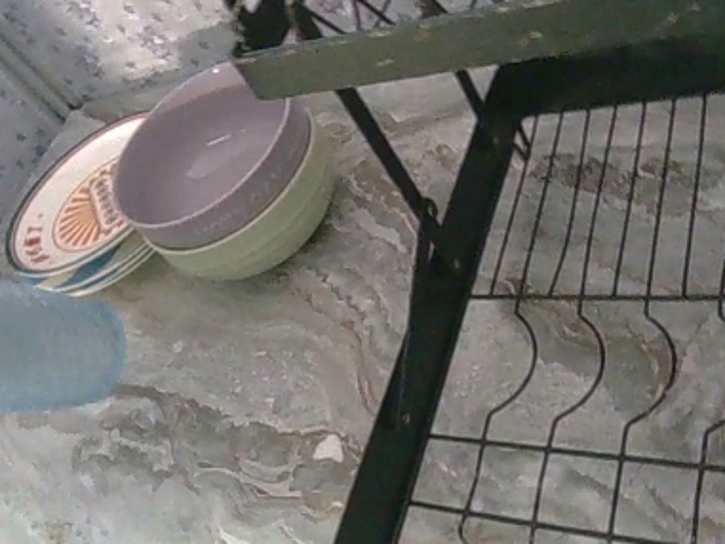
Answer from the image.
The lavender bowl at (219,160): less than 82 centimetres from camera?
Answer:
Yes.
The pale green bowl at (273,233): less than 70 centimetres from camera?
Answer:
Yes.
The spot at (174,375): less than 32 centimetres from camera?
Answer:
No.
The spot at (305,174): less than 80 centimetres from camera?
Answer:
Yes.
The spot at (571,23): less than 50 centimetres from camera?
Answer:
Yes.
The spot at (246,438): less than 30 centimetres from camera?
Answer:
No.
